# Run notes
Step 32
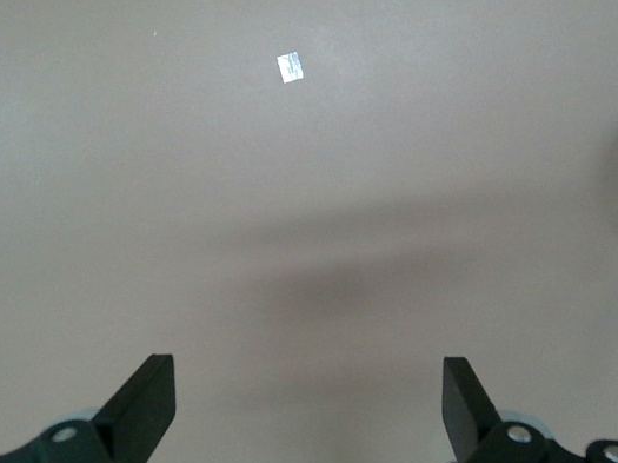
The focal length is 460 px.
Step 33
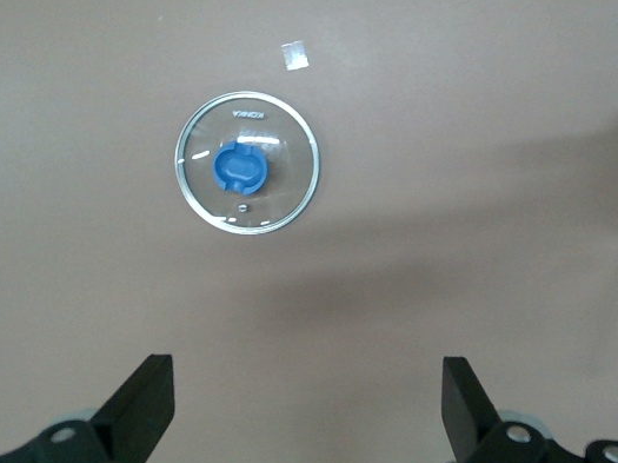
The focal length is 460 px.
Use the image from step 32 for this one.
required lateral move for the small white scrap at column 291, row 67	left
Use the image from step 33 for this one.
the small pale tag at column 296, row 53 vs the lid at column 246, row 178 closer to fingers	lid
